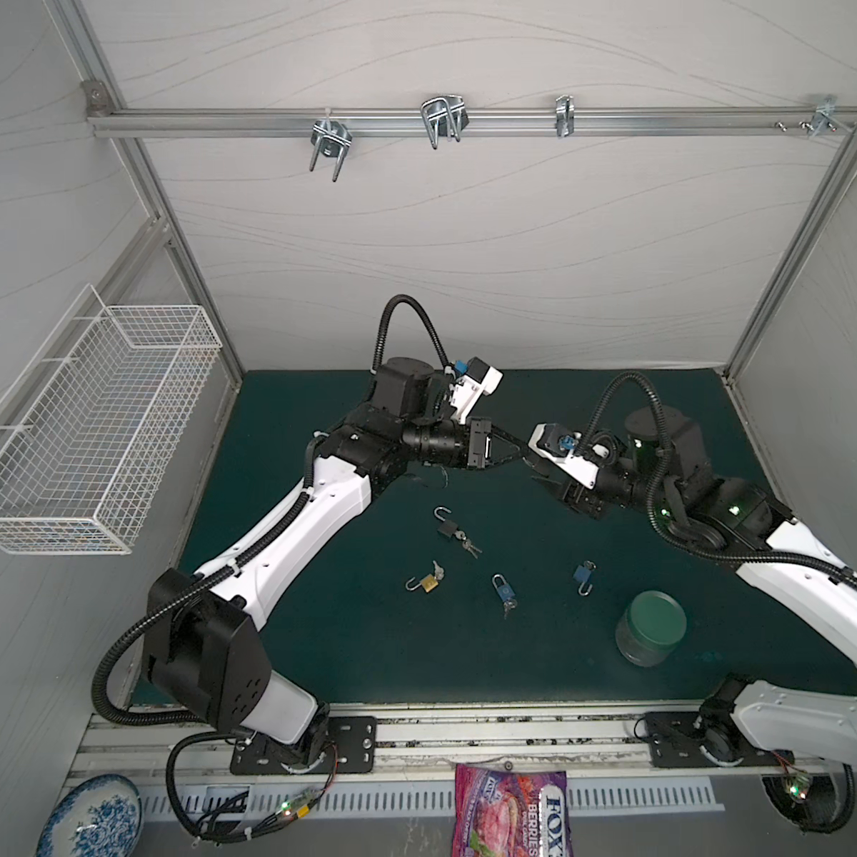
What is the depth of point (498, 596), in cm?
89.3
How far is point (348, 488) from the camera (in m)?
0.537
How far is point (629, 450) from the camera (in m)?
0.548
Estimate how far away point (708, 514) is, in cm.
50.3
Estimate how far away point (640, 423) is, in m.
0.542
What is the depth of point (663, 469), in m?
0.528
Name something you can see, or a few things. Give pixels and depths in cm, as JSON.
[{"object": "aluminium base rail", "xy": [409, 738], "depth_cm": 76.4}, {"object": "white wire basket", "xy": [78, 448], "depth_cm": 69.9}, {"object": "brass padlock with key", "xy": [431, 582], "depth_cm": 90.6}, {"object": "small blue padlock", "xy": [583, 573], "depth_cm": 92.3}, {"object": "white slotted cable duct", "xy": [665, 795], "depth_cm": 71.8}, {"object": "blue padlock with keys", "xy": [506, 594], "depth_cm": 89.4}]
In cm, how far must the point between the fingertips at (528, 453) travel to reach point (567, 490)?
9.5
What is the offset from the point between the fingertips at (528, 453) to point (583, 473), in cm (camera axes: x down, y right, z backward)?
1.7, 5.4, 9.4
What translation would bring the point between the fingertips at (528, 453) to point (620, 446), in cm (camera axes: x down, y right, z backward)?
-1.3, 10.8, 6.0
